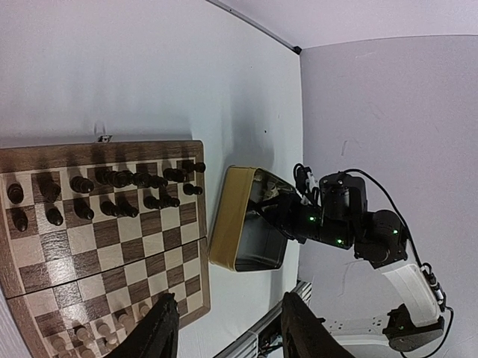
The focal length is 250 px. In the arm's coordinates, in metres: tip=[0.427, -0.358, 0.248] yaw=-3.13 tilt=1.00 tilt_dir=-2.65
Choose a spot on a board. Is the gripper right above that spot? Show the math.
Board: pixel (149, 146)
Going straight down, the gripper lands at: (64, 221)
Gap right in the image ≈ 0.110 m
Gap up in the image ≈ 0.078 m
Image right, in the arm's axes = (cos(yaw), sin(yaw)) = (cos(-3.13), sin(-3.13)) = (-1.000, -0.012)
Image up, in the arm's axes = (-sin(yaw), cos(yaw)) = (0.012, -1.000)
Move = gap right × image right + gap up × image up = 0.110 × (-1.000, -0.012) + 0.078 × (0.012, -1.000) = (-0.109, -0.079) m
New position = tip + move = (0.427, -0.358) + (-0.109, -0.079) = (0.318, -0.437) m
Distance to move = √((-0.109)² + (-0.079)²) = 0.135 m
Lined up (within 0.02 m)? 0.135 ≥ 0.02, so no
